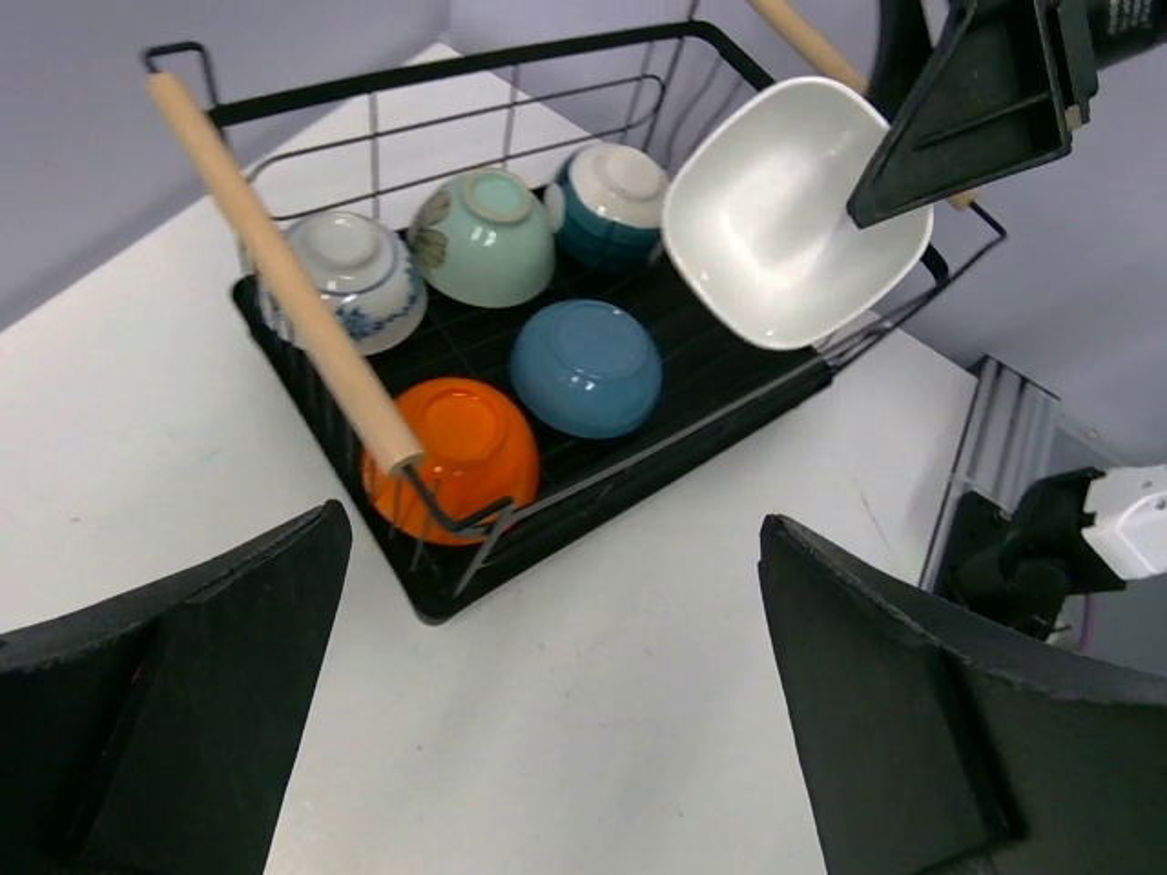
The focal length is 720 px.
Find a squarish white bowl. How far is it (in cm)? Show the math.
Pixel: (759, 232)
Opposite edges: (722, 122), (869, 306)
Span in the image = sqrt((869 - 722)**2 + (306 - 122)**2) = 236 px
True span ~ 10.3 cm
Distance = focal length * true span / span in the image = 720 * 10.3 / 236 = 31.4 cm
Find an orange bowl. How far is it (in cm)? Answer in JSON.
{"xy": [480, 460], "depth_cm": 43.5}
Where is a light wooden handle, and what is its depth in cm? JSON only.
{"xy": [347, 372], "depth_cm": 30.0}
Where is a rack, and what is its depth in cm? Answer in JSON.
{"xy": [679, 77], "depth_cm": 66.7}
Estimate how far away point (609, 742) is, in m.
0.485
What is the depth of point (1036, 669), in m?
0.071
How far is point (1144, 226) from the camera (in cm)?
61.1
